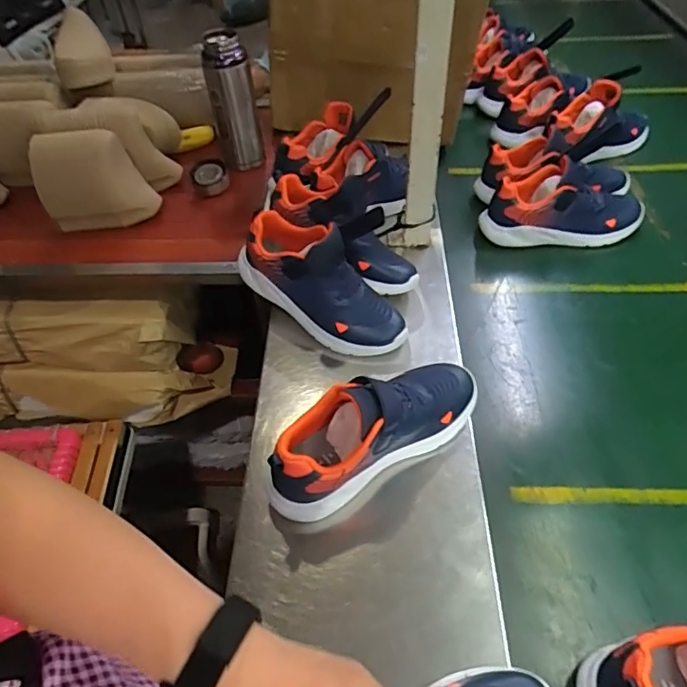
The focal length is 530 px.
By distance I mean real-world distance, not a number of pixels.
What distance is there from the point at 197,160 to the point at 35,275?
357 millimetres

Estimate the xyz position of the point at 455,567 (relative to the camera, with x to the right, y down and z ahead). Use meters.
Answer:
(0.112, 0.224, 0.528)

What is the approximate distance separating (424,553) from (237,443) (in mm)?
801

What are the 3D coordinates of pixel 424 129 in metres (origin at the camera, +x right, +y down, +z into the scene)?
(0.108, -0.285, 0.700)

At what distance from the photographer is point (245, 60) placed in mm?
874

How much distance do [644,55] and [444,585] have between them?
166.3 centimetres

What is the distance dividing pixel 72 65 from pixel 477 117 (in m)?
0.89

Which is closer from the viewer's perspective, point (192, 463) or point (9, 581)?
point (9, 581)

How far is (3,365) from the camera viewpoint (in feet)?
3.16

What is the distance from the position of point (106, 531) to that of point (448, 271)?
2.141 feet

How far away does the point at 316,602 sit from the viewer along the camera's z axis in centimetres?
51.1

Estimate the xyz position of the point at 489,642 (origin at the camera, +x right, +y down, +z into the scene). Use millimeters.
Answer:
(132, 271, 476)

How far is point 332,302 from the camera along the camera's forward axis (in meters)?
0.70

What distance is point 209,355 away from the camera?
3.437ft

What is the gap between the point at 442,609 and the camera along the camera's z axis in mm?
501

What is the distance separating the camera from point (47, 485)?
0.33 metres

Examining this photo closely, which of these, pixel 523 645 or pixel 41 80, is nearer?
pixel 523 645

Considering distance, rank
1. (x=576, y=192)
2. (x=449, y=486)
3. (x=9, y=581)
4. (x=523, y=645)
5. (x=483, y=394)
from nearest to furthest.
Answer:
1. (x=9, y=581)
2. (x=523, y=645)
3. (x=449, y=486)
4. (x=483, y=394)
5. (x=576, y=192)

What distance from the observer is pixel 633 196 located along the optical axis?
933 millimetres

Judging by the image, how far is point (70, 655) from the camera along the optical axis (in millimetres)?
350

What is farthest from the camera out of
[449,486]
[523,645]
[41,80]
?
[41,80]

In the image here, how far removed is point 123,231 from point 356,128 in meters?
0.44

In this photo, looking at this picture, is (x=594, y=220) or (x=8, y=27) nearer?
(x=594, y=220)
